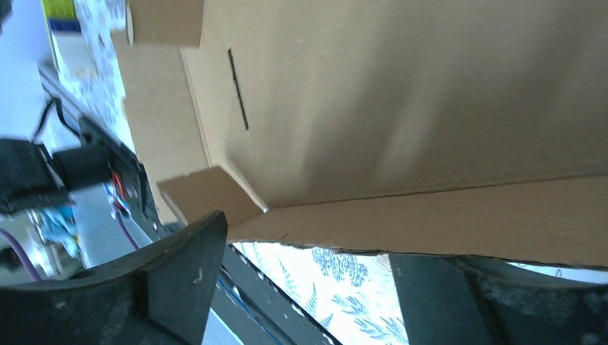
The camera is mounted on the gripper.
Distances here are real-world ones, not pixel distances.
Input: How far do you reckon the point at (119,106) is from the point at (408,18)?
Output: 38.4 centimeters
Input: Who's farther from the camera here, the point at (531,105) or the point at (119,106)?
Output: the point at (119,106)
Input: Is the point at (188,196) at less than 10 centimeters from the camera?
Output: no
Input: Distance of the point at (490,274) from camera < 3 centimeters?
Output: no
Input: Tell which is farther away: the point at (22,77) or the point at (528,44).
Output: the point at (22,77)
